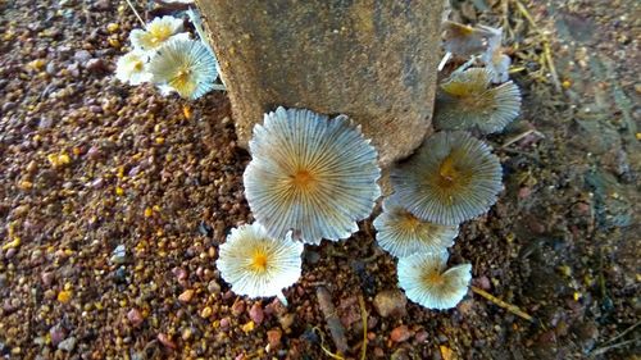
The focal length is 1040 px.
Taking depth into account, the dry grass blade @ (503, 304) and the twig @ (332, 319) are four centimetres apart.
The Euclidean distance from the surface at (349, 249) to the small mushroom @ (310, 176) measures four centimetres.
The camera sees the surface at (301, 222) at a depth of twenty centimetres.
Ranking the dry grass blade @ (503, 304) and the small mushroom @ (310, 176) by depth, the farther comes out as the dry grass blade.
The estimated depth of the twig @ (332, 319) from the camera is twenty-three centimetres.
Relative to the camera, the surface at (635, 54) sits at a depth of twenty-seven centimetres.
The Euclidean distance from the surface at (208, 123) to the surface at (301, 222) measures five centimetres.
